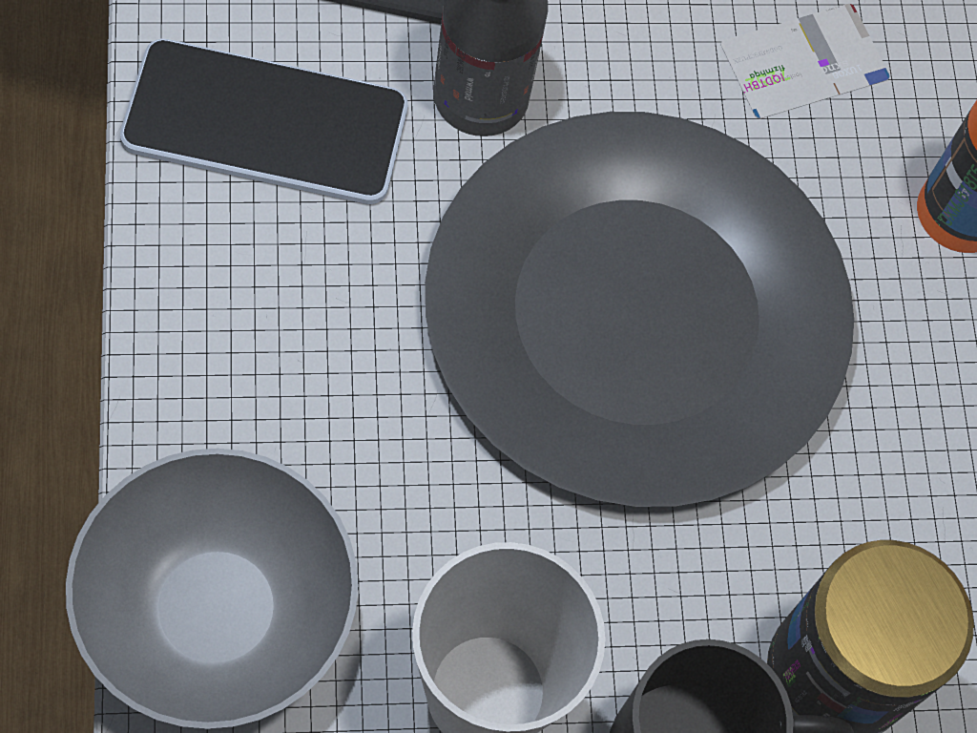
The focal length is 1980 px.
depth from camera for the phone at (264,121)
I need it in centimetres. 108.7
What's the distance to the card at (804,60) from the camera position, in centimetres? 114.1
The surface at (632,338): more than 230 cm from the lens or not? no
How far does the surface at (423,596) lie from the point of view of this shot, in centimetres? 88.5
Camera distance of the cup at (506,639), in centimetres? 99.0
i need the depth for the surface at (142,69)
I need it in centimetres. 109.3
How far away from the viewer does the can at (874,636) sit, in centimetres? 89.8
